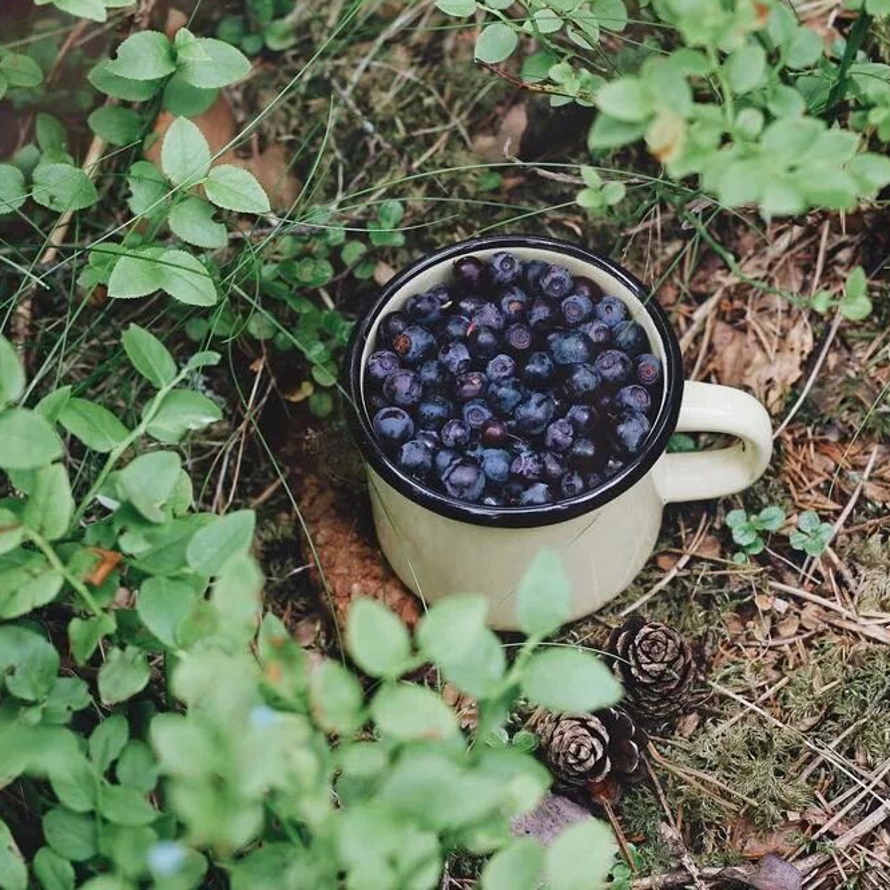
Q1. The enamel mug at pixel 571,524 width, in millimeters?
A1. Somewhere near 99 millimeters.

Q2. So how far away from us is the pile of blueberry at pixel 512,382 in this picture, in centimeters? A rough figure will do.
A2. Looks like 46 centimeters.

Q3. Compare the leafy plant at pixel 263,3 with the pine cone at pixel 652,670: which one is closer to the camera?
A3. The pine cone.

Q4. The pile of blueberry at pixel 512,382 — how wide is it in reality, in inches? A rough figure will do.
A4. Best guess: 3 inches.

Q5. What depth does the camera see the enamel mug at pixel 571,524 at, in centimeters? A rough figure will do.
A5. Somewhere near 45 centimeters.

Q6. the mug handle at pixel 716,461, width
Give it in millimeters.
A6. Somewhere near 27 millimeters.

